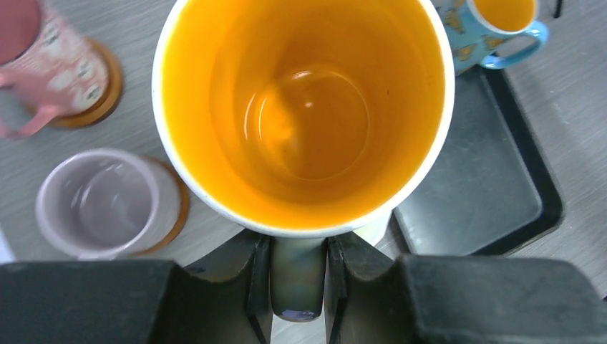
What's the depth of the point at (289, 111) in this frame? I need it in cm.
~15.0 centimeters.
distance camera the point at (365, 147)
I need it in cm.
~14.9 centimeters.
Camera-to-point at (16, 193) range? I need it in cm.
~33.2 centimeters.
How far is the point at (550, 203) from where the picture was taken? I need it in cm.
~43.0 centimeters.
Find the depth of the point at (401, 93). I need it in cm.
~11.1 centimeters.
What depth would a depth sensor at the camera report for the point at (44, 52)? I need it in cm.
~24.6 centimeters.
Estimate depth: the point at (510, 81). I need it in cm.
~43.5 centimeters.
